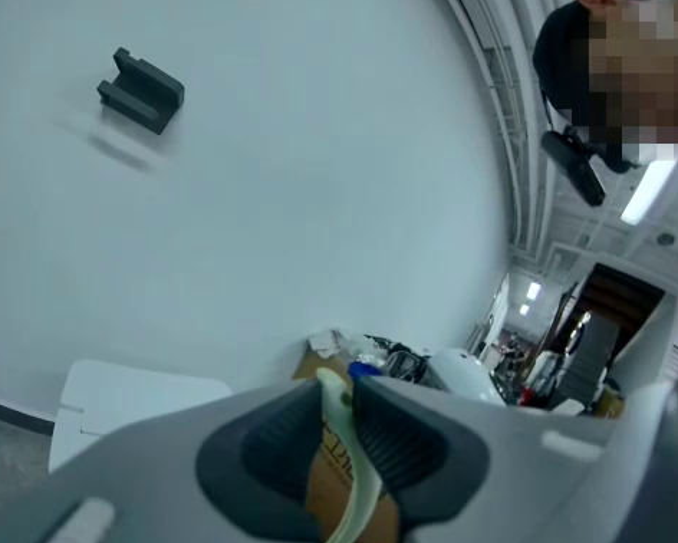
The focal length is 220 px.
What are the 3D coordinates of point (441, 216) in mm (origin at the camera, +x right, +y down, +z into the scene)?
(625, -337, 1227)

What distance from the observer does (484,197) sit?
1.65m

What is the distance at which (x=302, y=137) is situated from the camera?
22.60 inches

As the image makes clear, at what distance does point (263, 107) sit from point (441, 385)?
996 millimetres

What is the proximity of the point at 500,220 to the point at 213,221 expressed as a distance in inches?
112.56

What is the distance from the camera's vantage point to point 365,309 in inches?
40.29

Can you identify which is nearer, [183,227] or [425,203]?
[183,227]

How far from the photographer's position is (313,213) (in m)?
0.68

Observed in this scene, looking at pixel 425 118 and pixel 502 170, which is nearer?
pixel 425 118

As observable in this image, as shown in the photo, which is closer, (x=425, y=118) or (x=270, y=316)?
(x=270, y=316)

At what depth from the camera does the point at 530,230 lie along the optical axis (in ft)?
7.94

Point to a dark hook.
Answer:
(141,89)

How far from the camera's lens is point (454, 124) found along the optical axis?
1049mm

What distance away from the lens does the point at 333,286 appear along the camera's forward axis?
2.765 feet

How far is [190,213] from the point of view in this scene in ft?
1.51

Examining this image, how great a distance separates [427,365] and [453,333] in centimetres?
188.9

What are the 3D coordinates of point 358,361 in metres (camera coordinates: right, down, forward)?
(0.072, 0.330, 0.756)

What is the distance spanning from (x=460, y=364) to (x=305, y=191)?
0.77m
